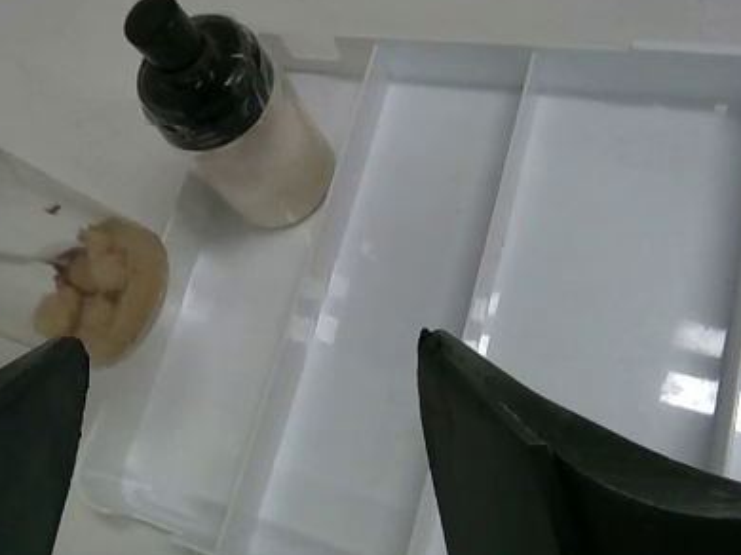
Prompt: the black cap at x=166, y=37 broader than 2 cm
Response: Yes.

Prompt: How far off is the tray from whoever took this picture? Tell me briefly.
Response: About 33.8 cm.

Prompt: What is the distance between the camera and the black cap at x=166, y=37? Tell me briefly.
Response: 29.3 cm.

